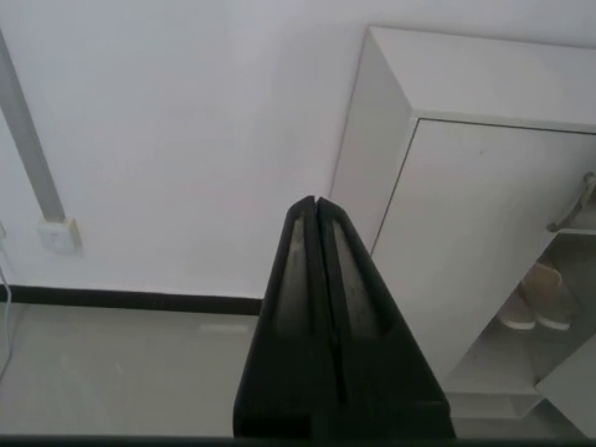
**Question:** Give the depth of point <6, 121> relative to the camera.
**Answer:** 0.767 m

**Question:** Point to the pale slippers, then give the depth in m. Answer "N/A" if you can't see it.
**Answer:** <539, 298>, 0.927 m

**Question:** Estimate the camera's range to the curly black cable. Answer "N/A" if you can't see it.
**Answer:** N/A

